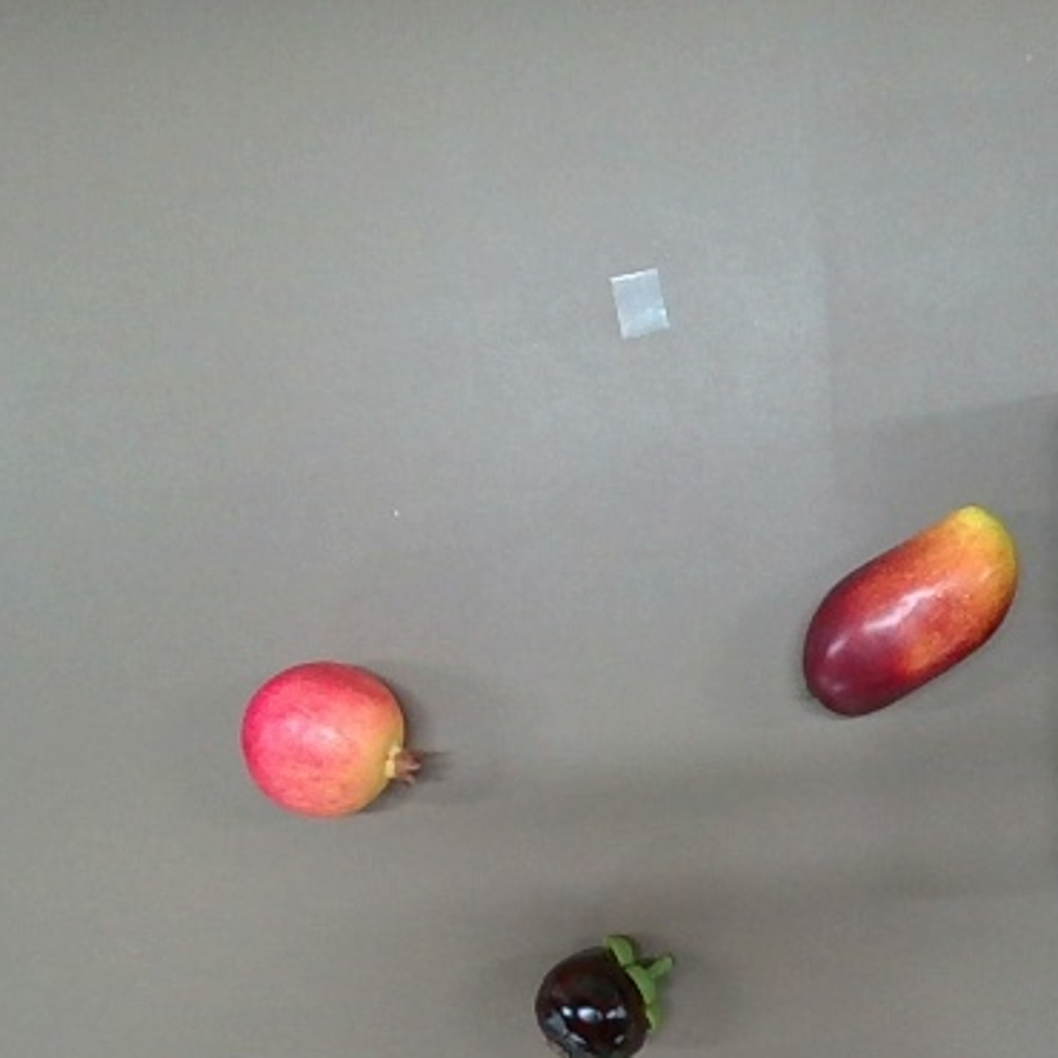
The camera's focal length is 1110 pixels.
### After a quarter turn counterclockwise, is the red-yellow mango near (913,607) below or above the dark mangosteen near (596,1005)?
above

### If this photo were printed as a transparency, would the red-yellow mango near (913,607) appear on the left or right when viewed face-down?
left

